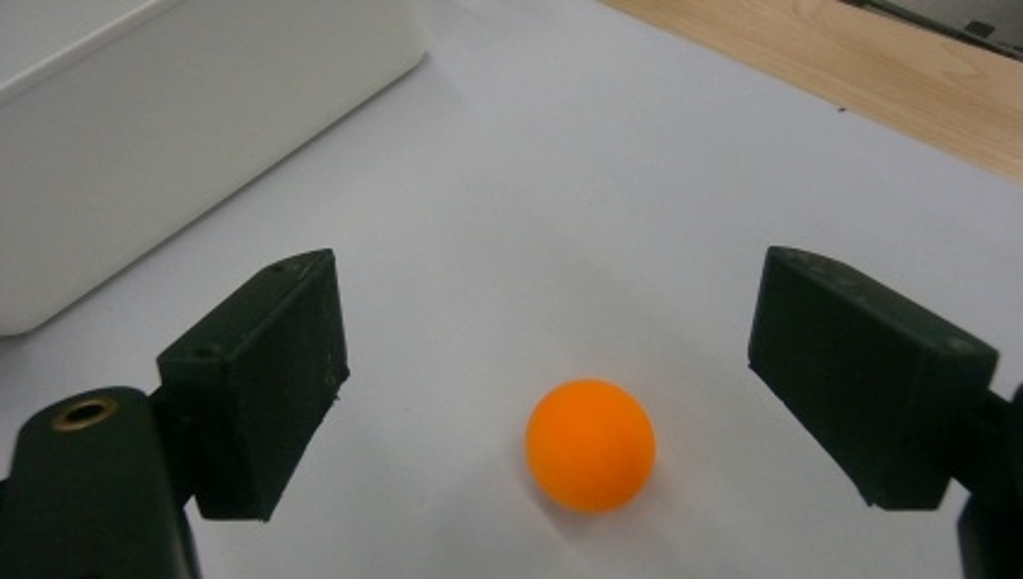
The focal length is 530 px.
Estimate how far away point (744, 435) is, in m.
0.178
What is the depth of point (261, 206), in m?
0.273
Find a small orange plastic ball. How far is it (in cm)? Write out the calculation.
Pixel: (592, 445)
Edges: (589, 379), (589, 512)
Span in the image = 512 - 379 = 133 px
Actual span ≈ 4.0 cm
Distance = focal length × actual span / span in the image = 530 × 4.0 / 133 = 15.9 cm
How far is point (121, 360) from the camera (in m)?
0.238
